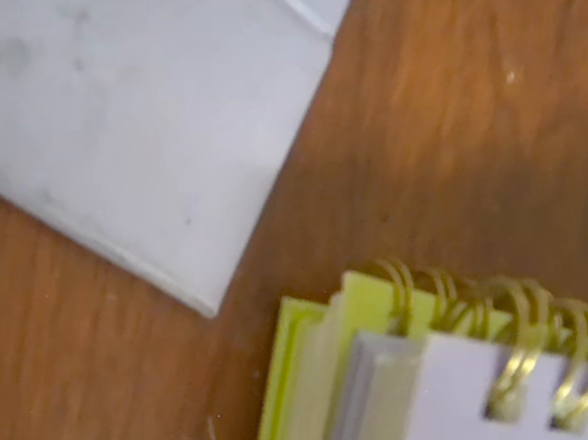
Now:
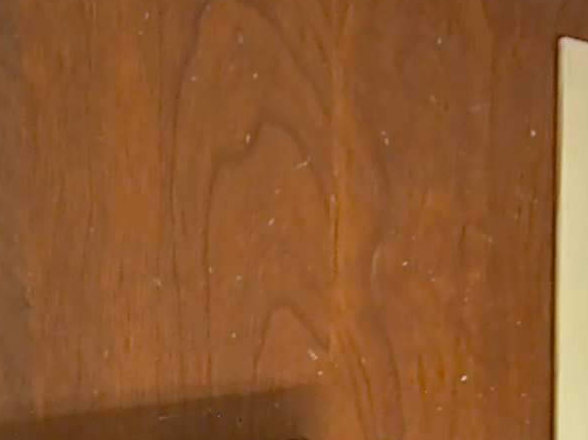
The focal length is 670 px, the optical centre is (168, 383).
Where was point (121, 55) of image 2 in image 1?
out of view
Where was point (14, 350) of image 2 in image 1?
out of view
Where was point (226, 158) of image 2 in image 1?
out of view
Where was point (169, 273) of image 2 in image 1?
out of view
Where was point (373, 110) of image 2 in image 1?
out of view
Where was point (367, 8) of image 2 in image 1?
out of view
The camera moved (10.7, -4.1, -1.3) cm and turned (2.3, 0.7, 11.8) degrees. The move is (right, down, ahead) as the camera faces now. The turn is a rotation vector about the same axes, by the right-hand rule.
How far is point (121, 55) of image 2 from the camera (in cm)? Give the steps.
Match in image 1: out of view, so can't triangulate
Estimated depth ≈ 15.3 cm
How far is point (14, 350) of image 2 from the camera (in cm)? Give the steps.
Match in image 1: out of view, so can't triangulate
Estimated depth ≈ 14.5 cm
